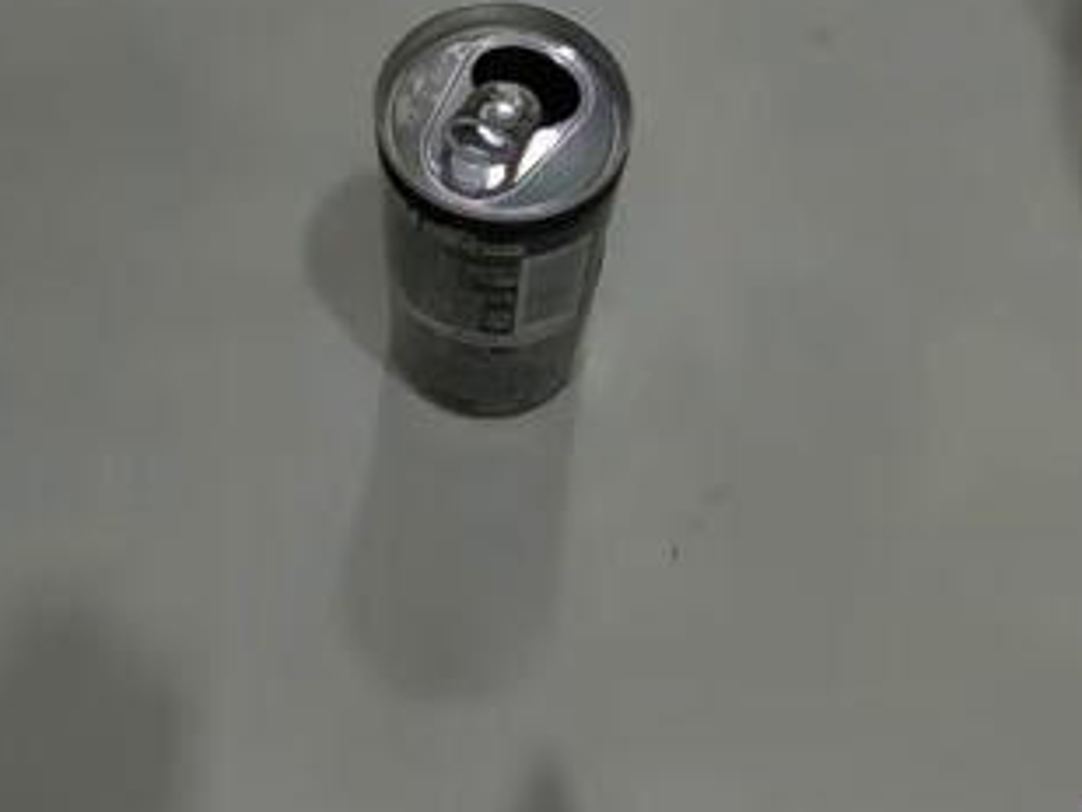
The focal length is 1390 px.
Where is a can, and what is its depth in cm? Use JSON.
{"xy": [502, 162], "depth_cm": 26.6}
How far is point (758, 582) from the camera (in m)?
0.34
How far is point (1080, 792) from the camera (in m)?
0.33
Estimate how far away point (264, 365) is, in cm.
34.9
